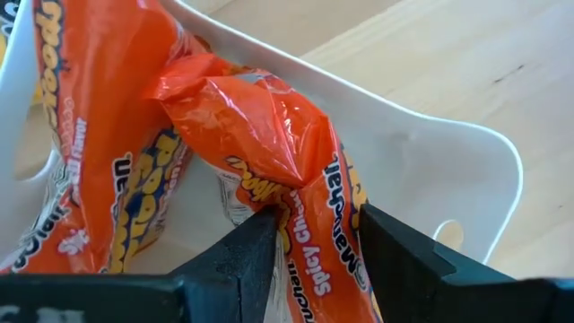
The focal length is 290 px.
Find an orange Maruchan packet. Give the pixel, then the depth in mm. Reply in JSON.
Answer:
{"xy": [270, 135], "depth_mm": 89}

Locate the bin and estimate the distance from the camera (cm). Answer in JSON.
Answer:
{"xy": [430, 152], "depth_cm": 19.3}

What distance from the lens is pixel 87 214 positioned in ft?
0.284

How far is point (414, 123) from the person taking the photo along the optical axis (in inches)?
7.45

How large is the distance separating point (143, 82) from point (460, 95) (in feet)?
0.613

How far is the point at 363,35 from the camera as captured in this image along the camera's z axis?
0.179m

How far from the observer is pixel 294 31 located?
0.575ft

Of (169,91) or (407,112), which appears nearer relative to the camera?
(169,91)

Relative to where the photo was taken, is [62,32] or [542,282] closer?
[542,282]

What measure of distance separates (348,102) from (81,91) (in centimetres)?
14.2

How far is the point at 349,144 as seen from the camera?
0.188m

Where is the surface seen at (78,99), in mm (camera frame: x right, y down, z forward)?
(-60, -18, 81)

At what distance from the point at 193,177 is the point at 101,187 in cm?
9.4

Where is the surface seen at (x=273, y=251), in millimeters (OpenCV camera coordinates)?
(-5, 29, 96)

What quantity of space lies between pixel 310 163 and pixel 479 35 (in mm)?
169

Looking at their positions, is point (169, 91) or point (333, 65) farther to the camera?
point (333, 65)

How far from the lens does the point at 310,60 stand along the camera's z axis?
0.179 m

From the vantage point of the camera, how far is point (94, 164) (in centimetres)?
8.6

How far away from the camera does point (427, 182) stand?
7.71 inches
